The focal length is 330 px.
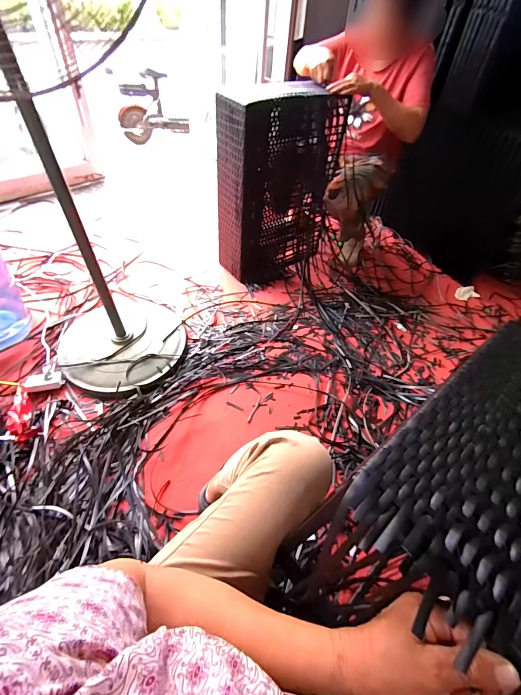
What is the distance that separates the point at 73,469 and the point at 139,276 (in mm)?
925

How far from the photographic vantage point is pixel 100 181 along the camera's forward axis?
2.160 m

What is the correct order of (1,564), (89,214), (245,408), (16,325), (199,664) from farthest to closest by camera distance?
(89,214) > (16,325) > (245,408) > (1,564) > (199,664)

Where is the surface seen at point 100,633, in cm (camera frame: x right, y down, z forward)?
(-10.1, 18.0, 21.0)

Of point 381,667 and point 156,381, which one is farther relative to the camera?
point 156,381

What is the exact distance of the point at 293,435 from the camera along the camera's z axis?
554 millimetres

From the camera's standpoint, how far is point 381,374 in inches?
49.60

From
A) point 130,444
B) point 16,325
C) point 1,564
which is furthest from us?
point 16,325

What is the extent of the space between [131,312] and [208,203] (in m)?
1.264

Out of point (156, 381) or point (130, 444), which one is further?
point (156, 381)

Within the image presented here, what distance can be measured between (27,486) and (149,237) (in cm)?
138.6

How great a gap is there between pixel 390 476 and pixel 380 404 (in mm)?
888

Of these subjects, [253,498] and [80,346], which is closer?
[253,498]

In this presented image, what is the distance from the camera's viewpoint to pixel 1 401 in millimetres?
1076

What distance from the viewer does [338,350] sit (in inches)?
51.99

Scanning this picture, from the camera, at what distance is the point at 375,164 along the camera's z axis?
1.475 meters

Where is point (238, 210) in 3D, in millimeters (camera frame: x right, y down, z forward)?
(-90, -546, 1334)

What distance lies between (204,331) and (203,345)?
78mm

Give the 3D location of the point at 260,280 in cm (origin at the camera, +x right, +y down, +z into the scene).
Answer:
(0.1, -32.7, 163.5)

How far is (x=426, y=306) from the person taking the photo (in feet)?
5.027

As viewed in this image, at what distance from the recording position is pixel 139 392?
1.099m

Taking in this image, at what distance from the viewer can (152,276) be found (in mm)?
1574

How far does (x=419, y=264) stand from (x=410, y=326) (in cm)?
51.2
